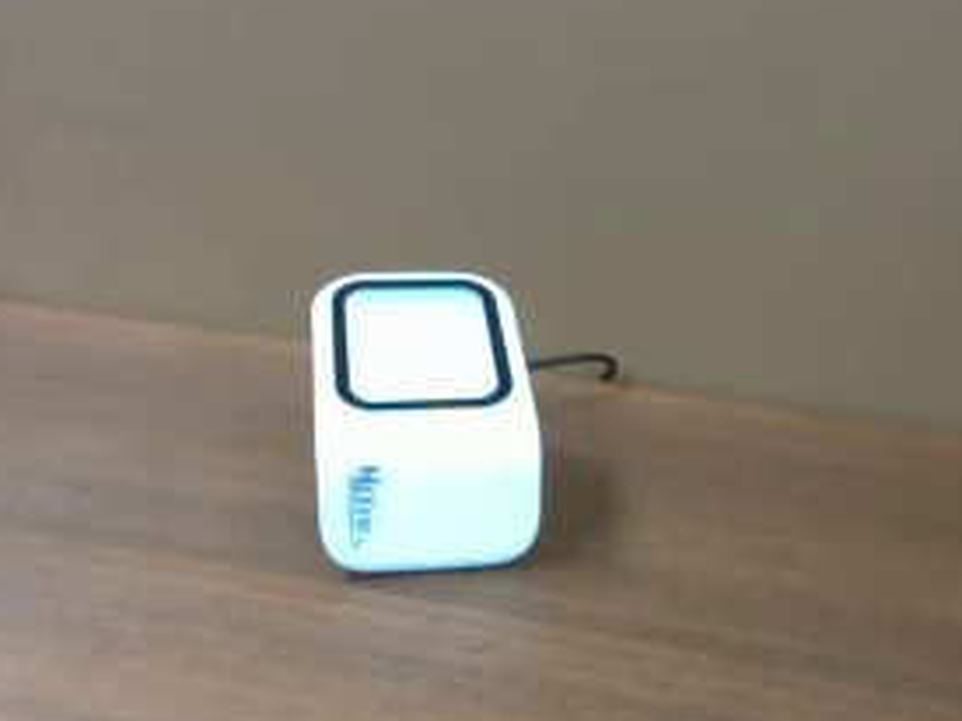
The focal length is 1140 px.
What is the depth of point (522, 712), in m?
0.39
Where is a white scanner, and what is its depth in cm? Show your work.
Position in the image: (428, 421)
Endpoints: (318, 425), (538, 417)
Span in the image = sqrt((538 - 318)^2 + (425 - 417)^2) = 220 px
Real span ≈ 8.7 cm
Distance = focal length * real span / span in the image = 1140 * 8.7 / 220 = 45.1 cm
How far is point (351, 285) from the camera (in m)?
0.50
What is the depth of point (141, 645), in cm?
40.8
